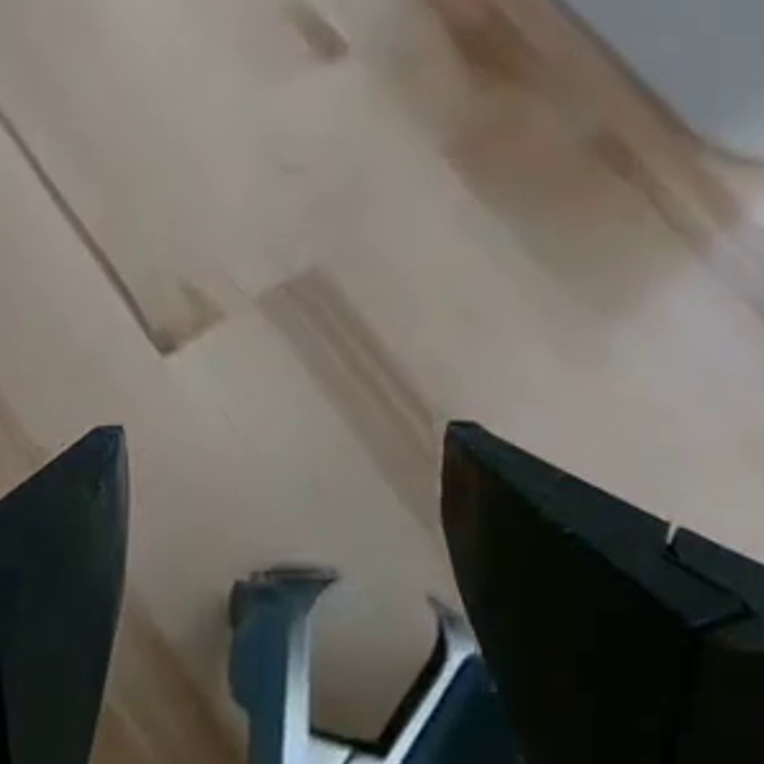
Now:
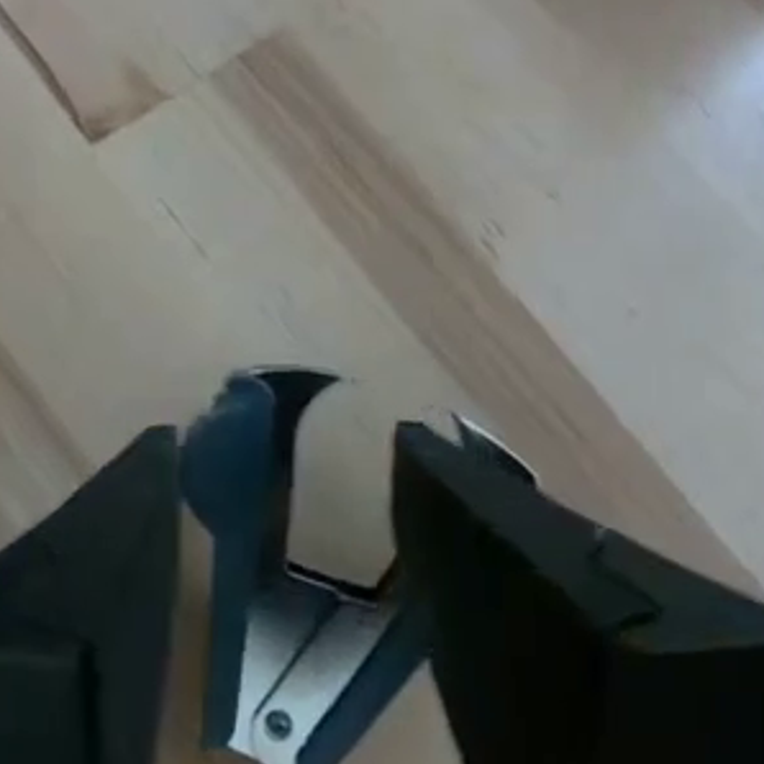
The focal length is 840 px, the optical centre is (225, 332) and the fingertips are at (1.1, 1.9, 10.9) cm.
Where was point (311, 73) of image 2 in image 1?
[339, 300]
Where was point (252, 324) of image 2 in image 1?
[288, 505]
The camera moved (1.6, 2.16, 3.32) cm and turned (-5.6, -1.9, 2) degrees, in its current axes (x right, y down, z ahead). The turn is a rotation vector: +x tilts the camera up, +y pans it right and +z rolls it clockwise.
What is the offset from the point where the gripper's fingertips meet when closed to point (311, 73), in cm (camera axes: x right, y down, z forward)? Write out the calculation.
Match in image 1: (339, 300)
Lens distortion: small
With the camera's turn undone = (339, 300) rotated by (5.6, 1.9, -2) degrees = (366, 212)
Shift in y = 212 - 73 = 139 px
Pixels from centre = 212 - 332 = -120 px
Depth = (focal length * move down - pixels from centre * move ahead) / shift = (840 * 2.16 - (-120) * 3.32) / 139 = (1814.4 - (-398.4)) / 139 = 2212.8 / 139 = 15.9 cm
Right of the camera = (x - centre x) * depth / focal length = (311 - 225) * 15.9 / 840 = 1.6 cm
Down from the camera = (y - centre y) * depth / focal length = (73 - 332) * 15.9 / 840 = -4.9 cm
From the fingertips = (right, down, depth) - fingertips = (1.6, -4.9, 15.9) - (1.1, 1.9, 10.9) = (0.5, -6.8, 5.0) cm
If I closed now, would that point be between the fingertips? no
